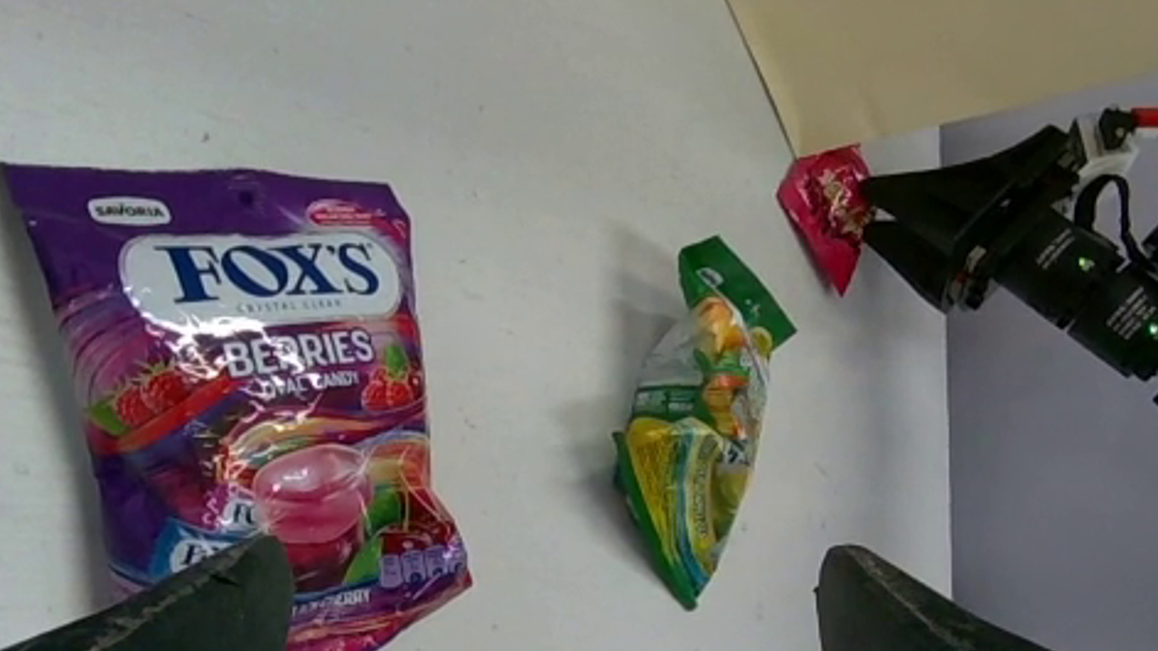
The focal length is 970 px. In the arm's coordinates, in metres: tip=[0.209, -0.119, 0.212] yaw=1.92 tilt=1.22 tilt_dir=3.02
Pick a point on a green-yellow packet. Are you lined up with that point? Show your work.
Green-yellow packet: at (687, 443)
Where the gripper would land if it went straight down: (28, 558)
Error right in the picture ≈ 0.253 m
Error up in the picture ≈ 0.052 m
Picture right, in the arm's axes = (cos(yaw), sin(yaw)) = (cos(1.92), sin(1.92)) = (-0.342, 0.940)
Picture up, in the arm's axes = (-sin(yaw), cos(yaw)) = (-0.940, -0.342)
Move = error right · picture right + error up · picture up = 0.253 · (-0.342, 0.940) + 0.052 · (-0.940, -0.342) = (-0.135, 0.220) m
New position = tip + move = (0.209, -0.119) + (-0.135, 0.220) = (0.074, 0.101) m
Distance to move = √((-0.135)² + 0.220²) = 0.258 m
Lined up (within 0.02 m)? 0.258 ≥ 0.02, so no
